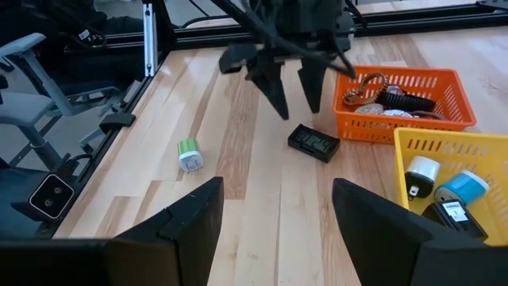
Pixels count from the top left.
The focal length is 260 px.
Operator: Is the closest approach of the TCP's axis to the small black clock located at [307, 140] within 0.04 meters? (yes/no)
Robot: no
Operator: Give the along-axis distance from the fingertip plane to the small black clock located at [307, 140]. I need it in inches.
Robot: 9.3
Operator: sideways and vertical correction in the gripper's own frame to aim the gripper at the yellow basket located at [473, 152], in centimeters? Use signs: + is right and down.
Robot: (22.6, 5.0)
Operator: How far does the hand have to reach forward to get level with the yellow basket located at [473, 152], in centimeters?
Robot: 16.1
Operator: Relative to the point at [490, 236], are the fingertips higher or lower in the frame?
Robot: higher
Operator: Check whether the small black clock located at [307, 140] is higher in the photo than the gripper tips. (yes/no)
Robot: yes
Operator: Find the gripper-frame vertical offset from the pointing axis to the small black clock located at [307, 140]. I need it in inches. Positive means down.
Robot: 2.5
